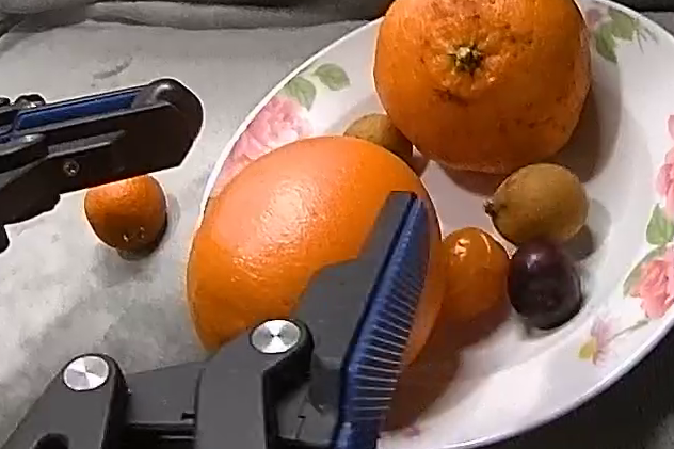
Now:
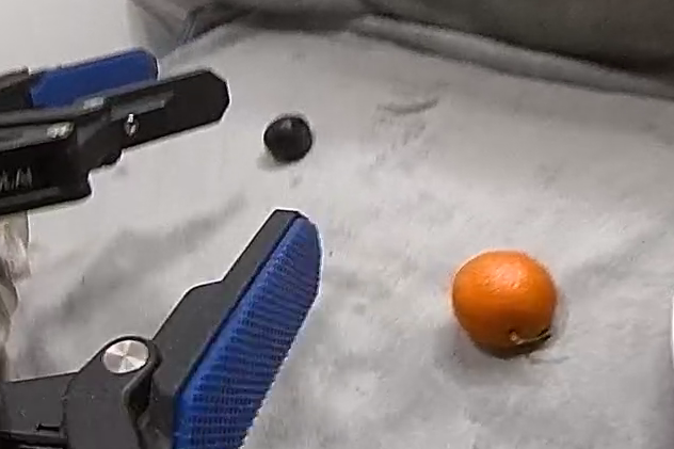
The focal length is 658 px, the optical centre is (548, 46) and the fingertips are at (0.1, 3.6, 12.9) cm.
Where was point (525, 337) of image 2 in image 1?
[135, 239]
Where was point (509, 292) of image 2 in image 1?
[115, 200]
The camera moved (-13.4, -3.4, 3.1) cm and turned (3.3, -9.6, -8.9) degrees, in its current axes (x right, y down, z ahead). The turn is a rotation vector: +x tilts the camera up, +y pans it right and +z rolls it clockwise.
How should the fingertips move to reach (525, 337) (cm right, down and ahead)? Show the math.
Match in image 1: (135, 239)
Lens distortion: too large to triangulate
Estimated depth ≈ 21.6 cm
Right of the camera ≈ -0.8 cm
Down from the camera ≈ 10.3 cm
From the fingertips = (right, down, depth) - fingertips = (-0.8, 10.3, 21.6) - (0.1, 3.6, 12.9) = (-0.9, 6.7, 8.7) cm
Would the fingertips close on that exact spot? no
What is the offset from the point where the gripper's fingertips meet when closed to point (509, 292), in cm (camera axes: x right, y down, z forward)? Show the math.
Match in image 1: (115, 200)
Lens distortion: too large to triangulate
Estimated depth ≈ 21.2 cm
Right of the camera ≈ -1.3 cm
Down from the camera ≈ 8.4 cm
From the fingertips = (right, down, depth) - fingertips = (-1.3, 8.4, 21.2) - (0.1, 3.6, 12.9) = (-1.4, 4.8, 8.3) cm
Would the fingertips close on that exact spot? no
